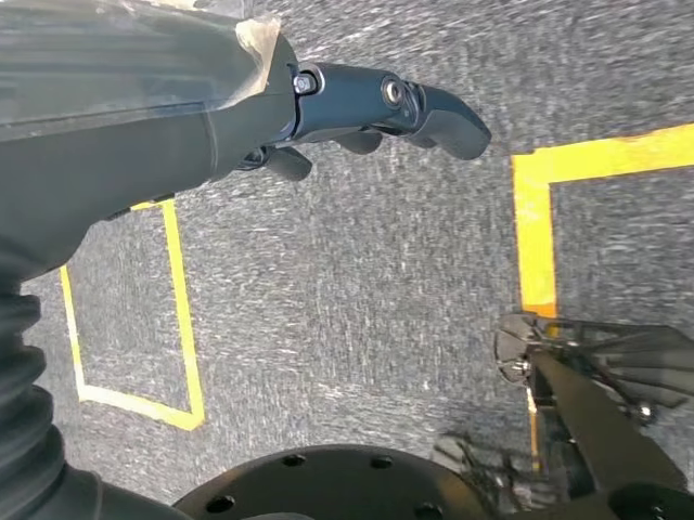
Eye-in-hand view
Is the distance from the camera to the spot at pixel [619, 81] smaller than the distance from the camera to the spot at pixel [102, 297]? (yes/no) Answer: yes
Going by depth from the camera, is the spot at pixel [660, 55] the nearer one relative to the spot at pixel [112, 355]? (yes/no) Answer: yes
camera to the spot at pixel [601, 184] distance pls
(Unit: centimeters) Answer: 42.9 cm
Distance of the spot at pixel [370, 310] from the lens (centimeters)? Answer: 57.6 cm
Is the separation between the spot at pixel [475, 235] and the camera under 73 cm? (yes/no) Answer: yes
